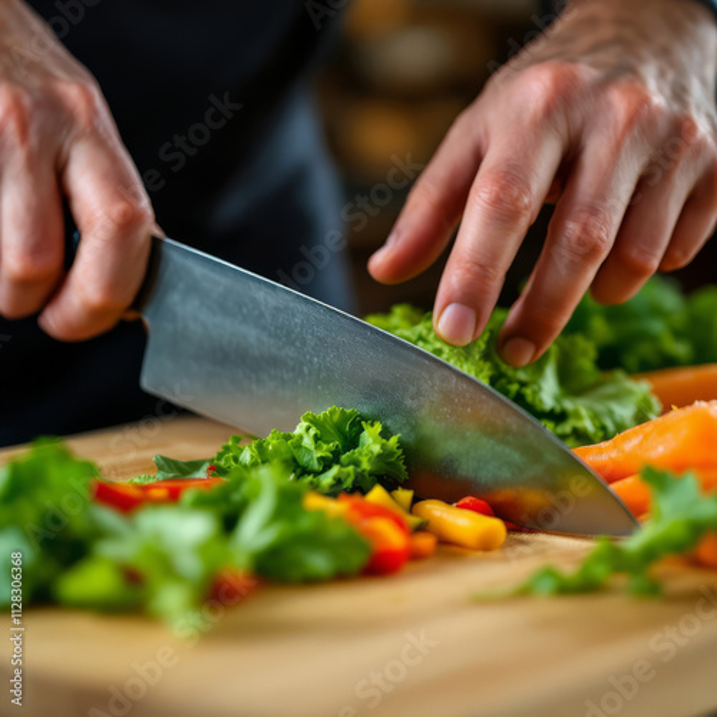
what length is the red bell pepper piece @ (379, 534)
about 1.1 inches
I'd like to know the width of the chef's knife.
about 1.9 inches
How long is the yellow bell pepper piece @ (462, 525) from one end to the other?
about 1.2 inches
